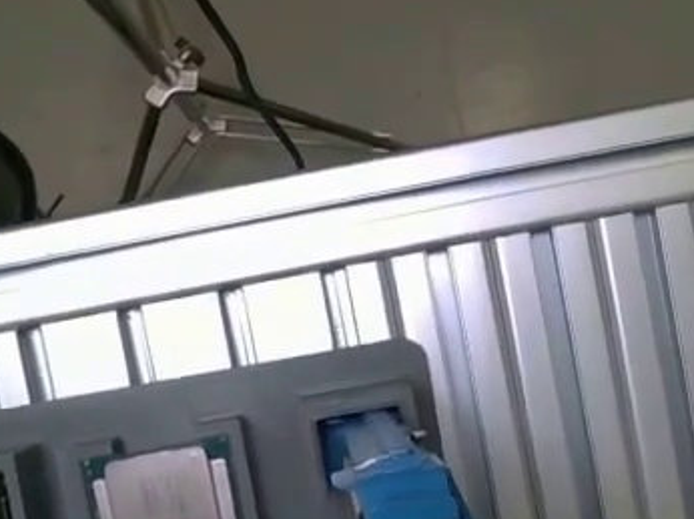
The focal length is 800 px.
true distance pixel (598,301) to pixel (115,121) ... 0.959 m
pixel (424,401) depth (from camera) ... 0.297 m
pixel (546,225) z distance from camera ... 0.313 m
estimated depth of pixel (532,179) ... 0.316 m
